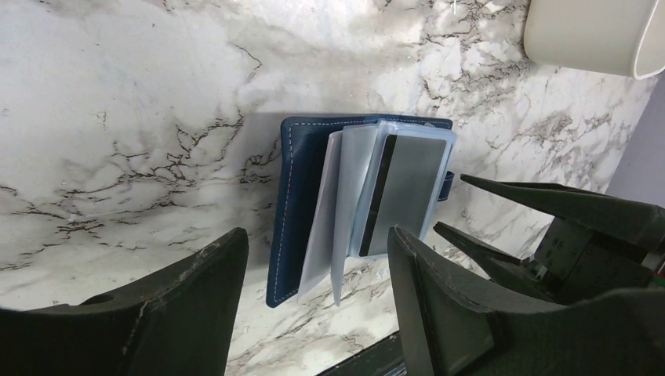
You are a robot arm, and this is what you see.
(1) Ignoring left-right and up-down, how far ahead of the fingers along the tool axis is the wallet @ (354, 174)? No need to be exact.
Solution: 2 in
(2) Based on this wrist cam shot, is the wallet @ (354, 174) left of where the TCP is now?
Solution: Nope
